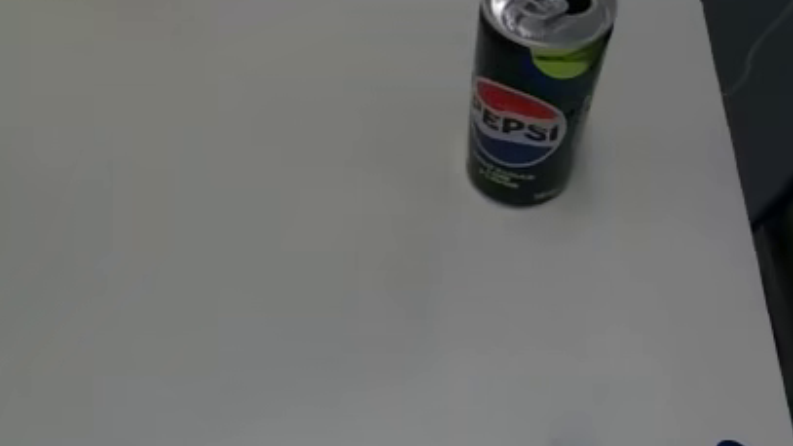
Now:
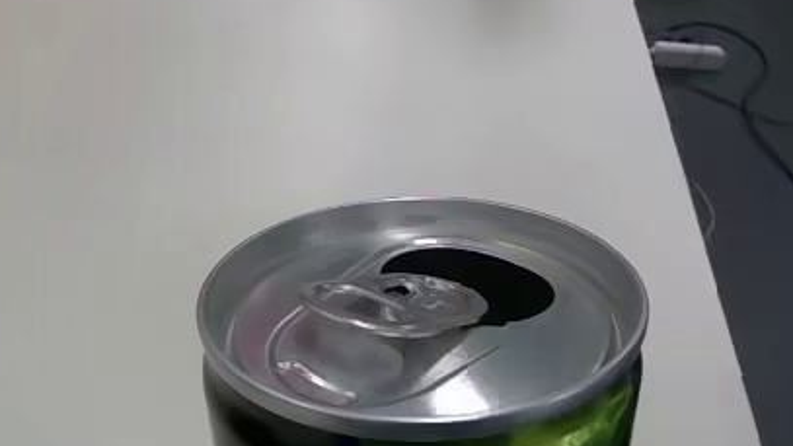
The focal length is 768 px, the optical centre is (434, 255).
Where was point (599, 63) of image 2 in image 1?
out of view
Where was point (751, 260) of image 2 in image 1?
out of view
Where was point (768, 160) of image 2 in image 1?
out of view
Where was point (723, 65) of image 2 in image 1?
out of view
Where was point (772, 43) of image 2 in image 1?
out of view
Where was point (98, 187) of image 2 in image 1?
out of view
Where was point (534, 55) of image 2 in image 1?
out of view
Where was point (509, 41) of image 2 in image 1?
out of view
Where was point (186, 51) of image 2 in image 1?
out of view
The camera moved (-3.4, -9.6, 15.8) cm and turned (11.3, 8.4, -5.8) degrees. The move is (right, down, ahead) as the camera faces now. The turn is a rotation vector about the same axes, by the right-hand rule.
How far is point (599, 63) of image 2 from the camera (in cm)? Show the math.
Match in image 1: out of view, so can't triangulate
Estimated depth ≈ 47.0 cm
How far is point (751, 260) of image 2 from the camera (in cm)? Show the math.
Match in image 1: out of view, so can't triangulate
Estimated depth ≈ 164.9 cm
